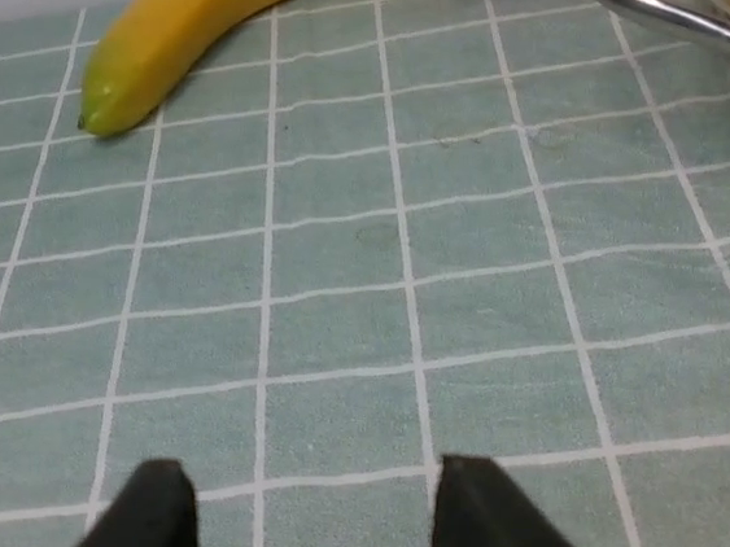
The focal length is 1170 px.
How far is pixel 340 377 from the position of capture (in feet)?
1.13

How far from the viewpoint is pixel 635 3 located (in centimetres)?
33.1

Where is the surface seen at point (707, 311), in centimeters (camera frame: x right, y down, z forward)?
(9.9, 1.1, 35.0)

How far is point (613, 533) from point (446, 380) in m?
0.07

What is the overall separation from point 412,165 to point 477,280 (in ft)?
0.22

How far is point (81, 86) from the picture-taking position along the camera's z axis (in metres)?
0.49

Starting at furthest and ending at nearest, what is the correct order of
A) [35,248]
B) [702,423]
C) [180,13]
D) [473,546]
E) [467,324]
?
[180,13] > [35,248] > [467,324] > [702,423] > [473,546]

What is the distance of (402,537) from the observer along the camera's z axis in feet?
0.99

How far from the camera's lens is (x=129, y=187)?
43.4 centimetres

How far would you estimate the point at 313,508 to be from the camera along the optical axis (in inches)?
12.21

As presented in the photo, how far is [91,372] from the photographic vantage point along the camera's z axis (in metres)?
0.36

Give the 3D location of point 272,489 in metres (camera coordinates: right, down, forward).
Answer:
(-0.025, 0.058, 0.317)

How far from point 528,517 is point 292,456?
22.7cm

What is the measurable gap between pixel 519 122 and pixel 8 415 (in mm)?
210

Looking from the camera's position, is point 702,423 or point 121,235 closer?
point 702,423

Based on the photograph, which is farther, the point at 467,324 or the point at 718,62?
the point at 718,62

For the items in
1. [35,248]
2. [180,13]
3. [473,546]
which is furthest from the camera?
[180,13]

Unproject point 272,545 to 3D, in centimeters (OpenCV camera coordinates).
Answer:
(-2.4, 7.0, 30.3)

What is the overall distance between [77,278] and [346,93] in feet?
0.44

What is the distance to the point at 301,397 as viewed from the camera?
342 mm

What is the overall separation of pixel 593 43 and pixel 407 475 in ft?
0.73

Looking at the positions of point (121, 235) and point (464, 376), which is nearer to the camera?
point (464, 376)

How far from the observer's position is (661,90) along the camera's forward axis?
437 millimetres
